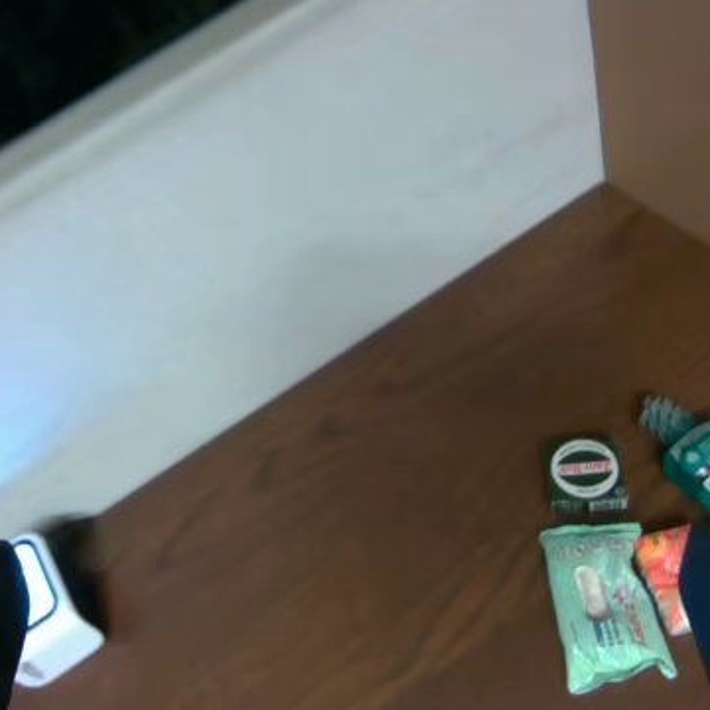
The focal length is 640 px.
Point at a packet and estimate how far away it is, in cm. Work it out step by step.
Position in the image: (610, 630)
Endpoints: (557, 613), (646, 596)
Size in pixels = sqrt((646 - 557)**2 + (613 - 596)**2) = 91 px
True size ~ 6.9 cm
Depth = focal length * true size / size in pixels = 640 * 6.9 / 91 = 48.5 cm
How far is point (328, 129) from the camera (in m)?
0.591
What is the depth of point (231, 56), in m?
0.513
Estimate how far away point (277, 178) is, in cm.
59.6
